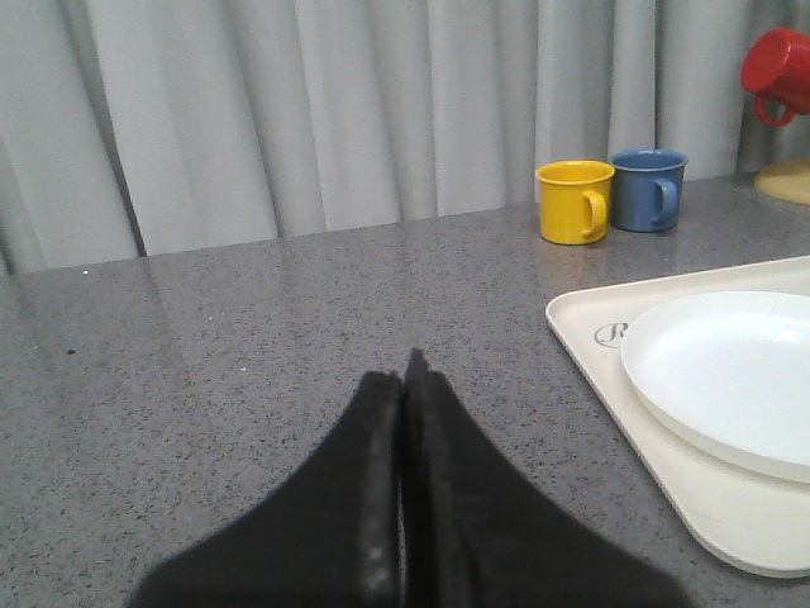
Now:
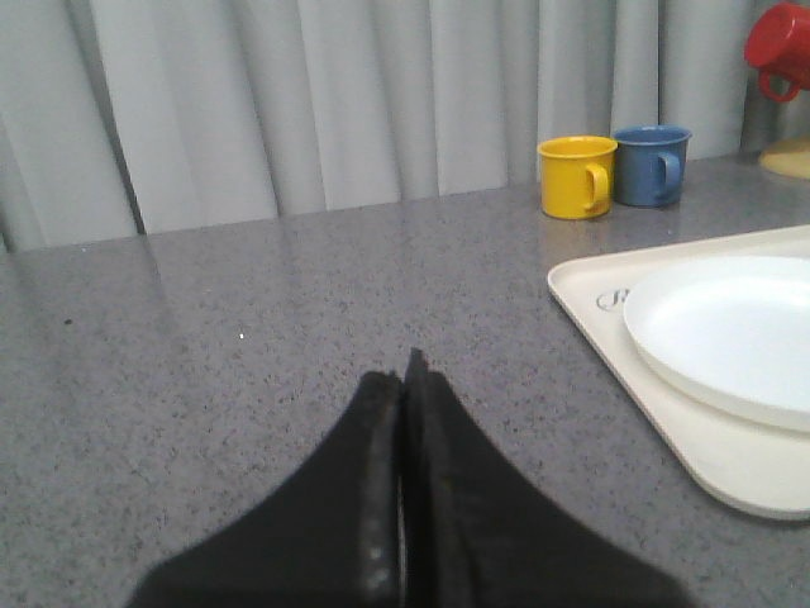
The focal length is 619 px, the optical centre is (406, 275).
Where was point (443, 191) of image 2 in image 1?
[442, 213]
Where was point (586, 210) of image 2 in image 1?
[584, 236]
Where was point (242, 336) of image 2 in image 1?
[244, 369]
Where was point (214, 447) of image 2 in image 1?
[218, 492]
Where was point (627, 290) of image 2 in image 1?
[625, 324]
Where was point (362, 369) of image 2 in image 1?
hidden
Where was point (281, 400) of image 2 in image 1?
[284, 441]
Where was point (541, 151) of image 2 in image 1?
[539, 176]
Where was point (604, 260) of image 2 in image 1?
[602, 292]
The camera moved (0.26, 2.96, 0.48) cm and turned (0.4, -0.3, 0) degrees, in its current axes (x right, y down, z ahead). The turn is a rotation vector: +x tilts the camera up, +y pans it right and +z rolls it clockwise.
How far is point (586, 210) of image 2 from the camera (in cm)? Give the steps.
In image 1: (584, 236)
Lens distortion: small
With the camera's turn undone = (584, 236) rotated by (-0.4, 0.3, 0) degrees = (587, 240)
Disparity in y = 240 - 210 = 30 px
Pixels from centre = 240 - 275 = -35 px
Depth = (focal length × move down - pixels from centre × move ahead) / disparity = (619 × 2.96 - (-35) × 0.48) / 30 = (1832.24 - (-16.8)) / 30 = 1849.04 / 30 = 61.6 cm
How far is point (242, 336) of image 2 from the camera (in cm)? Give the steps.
In image 1: (244, 369)
Lens distortion: small
With the camera's turn undone = (244, 369) rotated by (-0.4, 0.3, 0) degrees = (247, 373)
Disparity in y = 373 - 336 = 37 px
Pixels from centre = 373 - 275 = 98 px
Depth = (focal length × move down - pixels from centre × move ahead) / disparity = (619 × 2.96 - 98 × 0.48) / 37 = (1832.24 - 47.04) / 37 = 1785.2 / 37 = 48.2 cm
